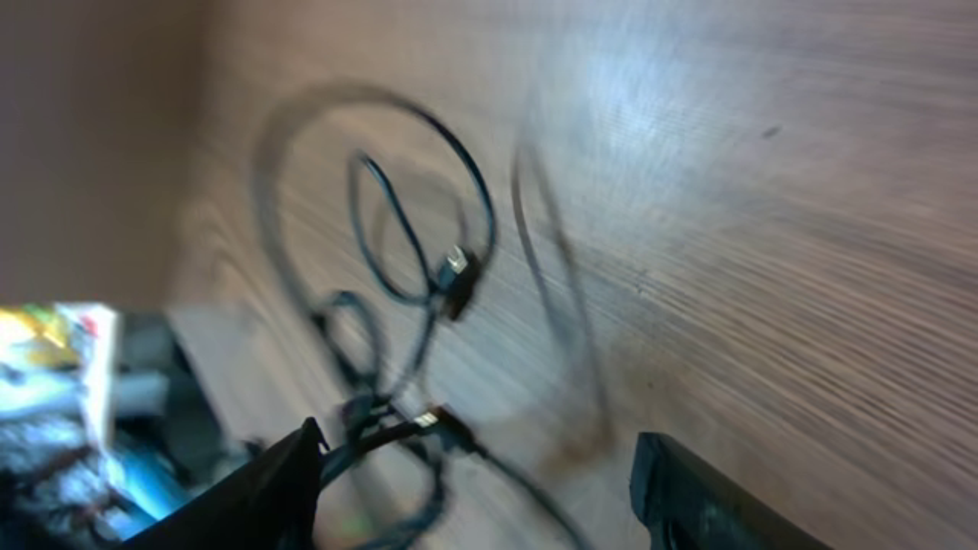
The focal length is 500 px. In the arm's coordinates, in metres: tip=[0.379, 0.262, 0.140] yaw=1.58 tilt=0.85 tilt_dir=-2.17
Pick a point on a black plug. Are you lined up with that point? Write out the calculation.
Black plug: at (460, 272)
Spot straight below the gripper: (729, 366)
Error right in the picture ≈ -0.160 m
Error up in the picture ≈ 0.039 m
Picture right, in the arm's axes = (cos(yaw), sin(yaw)) = (cos(1.58), sin(1.58)) = (-0.009, 1.000)
Picture up, in the arm's axes = (-sin(yaw), cos(yaw)) = (-1.000, -0.009)
Move = error right × picture right + error up × picture up = -0.160 × (-0.009, 1.000) + 0.039 × (-1.000, -0.009) = (-0.038, -0.160) m
Goal = tip + move = (0.379, 0.262) + (-0.038, -0.160) = (0.341, 0.102) m
Length of the move = √((-0.038)² + (-0.160)²) = 0.164 m
Lined up (within 0.02 m)? 0.164 ≥ 0.02, so no
